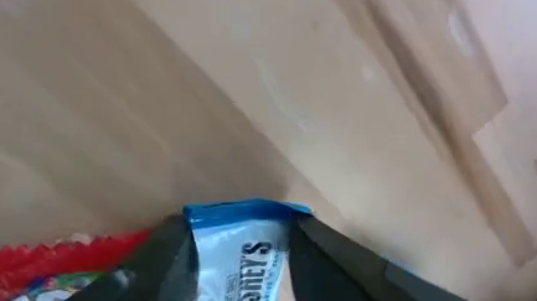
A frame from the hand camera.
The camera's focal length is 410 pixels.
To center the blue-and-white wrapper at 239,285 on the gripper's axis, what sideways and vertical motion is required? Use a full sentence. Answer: Getting the TCP in line with the blue-and-white wrapper at 239,285 takes 0.003 m to the left and 0.006 m down.
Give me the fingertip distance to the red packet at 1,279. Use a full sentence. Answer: The red packet at 1,279 sits 0.060 m from the gripper's fingertips.
